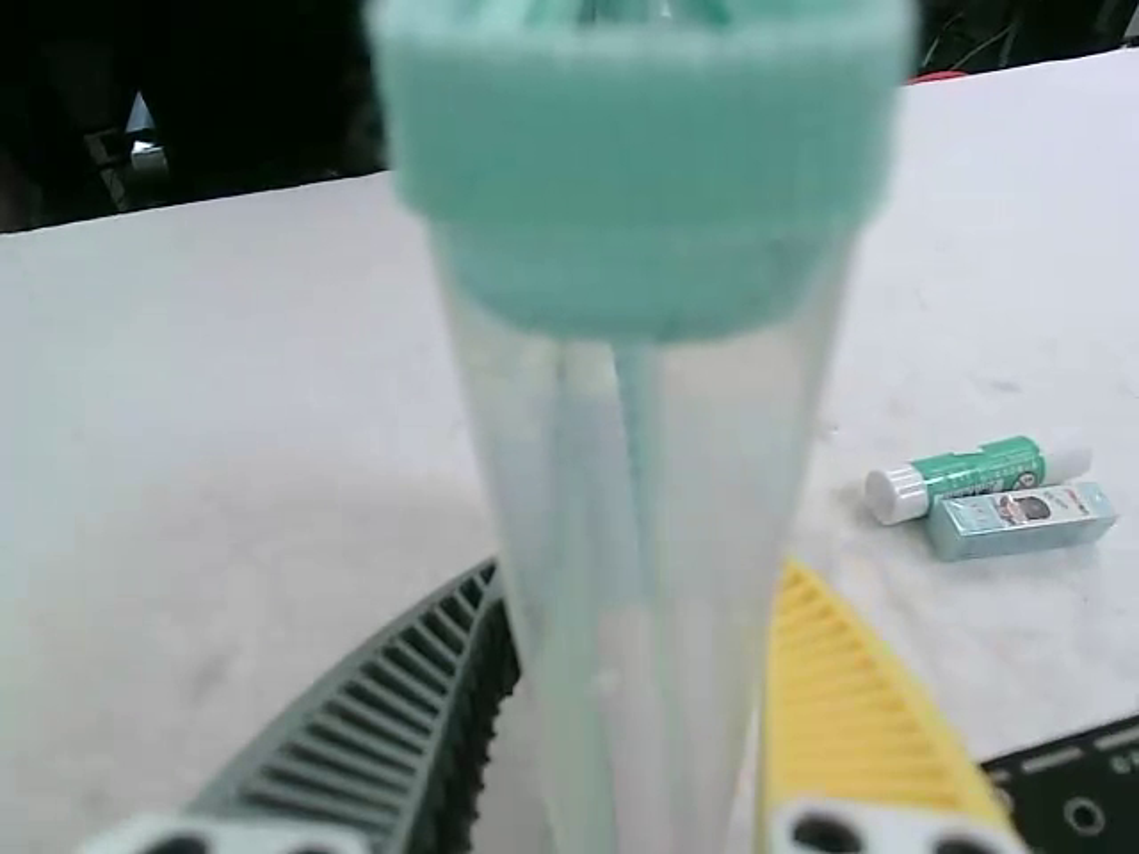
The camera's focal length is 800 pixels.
- grip width for the small box (centimeters): 2
- depth at the small box (centimeters): 27
